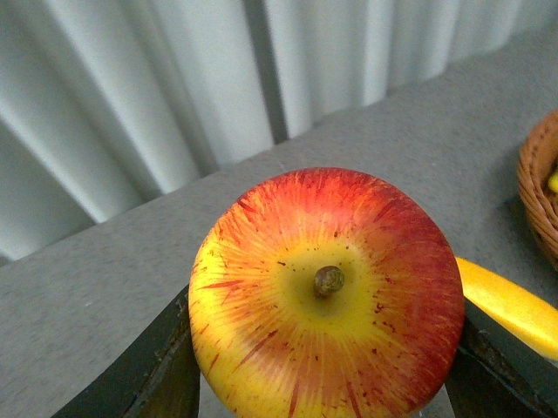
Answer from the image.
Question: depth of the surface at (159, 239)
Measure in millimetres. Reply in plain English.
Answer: The estimated depth of the surface at (159, 239) from the camera is 381 millimetres.

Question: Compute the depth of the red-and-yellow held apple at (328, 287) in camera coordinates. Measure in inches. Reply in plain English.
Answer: The red-and-yellow held apple at (328, 287) is at a depth of 2.9 inches.

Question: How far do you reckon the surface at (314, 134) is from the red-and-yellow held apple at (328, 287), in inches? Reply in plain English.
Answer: The segment joining the surface at (314, 134) and the red-and-yellow held apple at (328, 287) has a length of 15.8 inches.

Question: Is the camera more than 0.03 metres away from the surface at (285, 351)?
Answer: Yes

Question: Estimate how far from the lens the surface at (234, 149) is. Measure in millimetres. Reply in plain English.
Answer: The surface at (234, 149) sits 444 millimetres from the camera.

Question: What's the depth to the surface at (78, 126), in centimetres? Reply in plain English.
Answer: In camera coordinates, the surface at (78, 126) has a depth of 35.1 centimetres.

